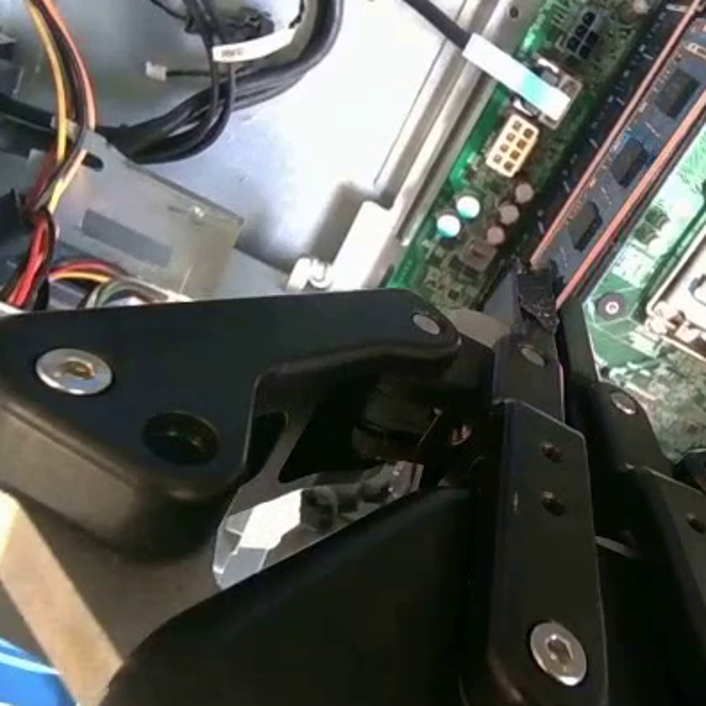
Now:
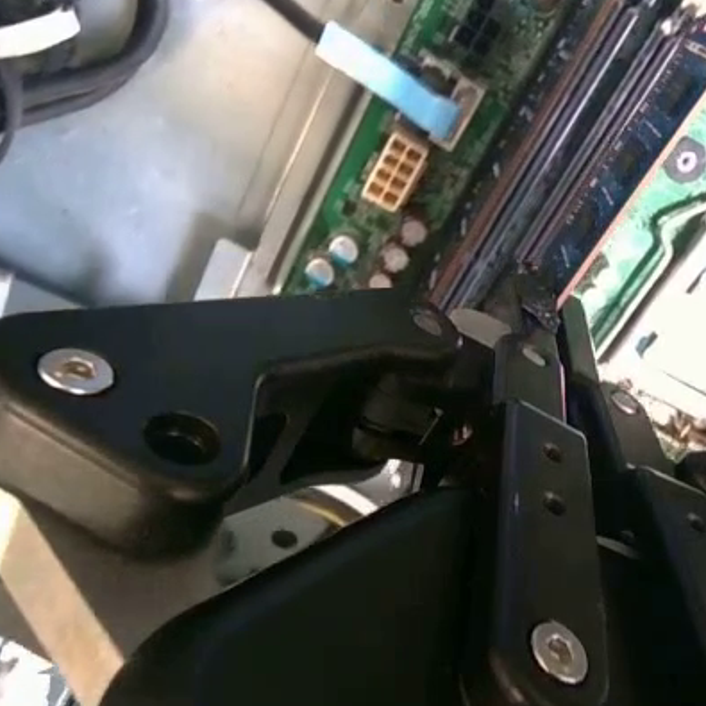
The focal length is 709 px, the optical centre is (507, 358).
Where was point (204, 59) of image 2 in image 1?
[359, 60]
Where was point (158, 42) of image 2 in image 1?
[331, 47]
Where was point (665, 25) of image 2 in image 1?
out of view
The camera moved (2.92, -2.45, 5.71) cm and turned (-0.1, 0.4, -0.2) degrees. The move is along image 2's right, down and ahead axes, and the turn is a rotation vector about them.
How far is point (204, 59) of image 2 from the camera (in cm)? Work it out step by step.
In image 1: (359, 60)
Lens distortion: small
Without the rotation = (359, 60) rotated by (0.1, -0.4, 0.2) degrees = (355, 58)
Disparity in x = 355 - 204 = 151 px
Pixels from centre = 355 - 507 = -152 px
Depth = (focal length · move right - pixels from centre · move ahead) / disparity = (709 · 2.92 - (-152) · 5.71) / 151 = (2070.28 - (-867.92)) / 151 = 2938.2 / 151 = 19.5 cm
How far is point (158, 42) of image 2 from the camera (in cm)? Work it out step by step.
In image 1: (331, 47)
Lens distortion: small
Without the rotation = (331, 47) rotated by (0.1, -0.4, 0.2) degrees = (327, 44)
Disparity in x = 327 - 158 = 169 px
Pixels from centre = 327 - 507 = -180 px
Depth = (focal length · move right - pixels from centre · move ahead) / disparity = (709 · 2.92 - (-180) · 5.71) / 169 = (2070.28 - (-1027.8)) / 169 = 3098.08 / 169 = 18.3 cm
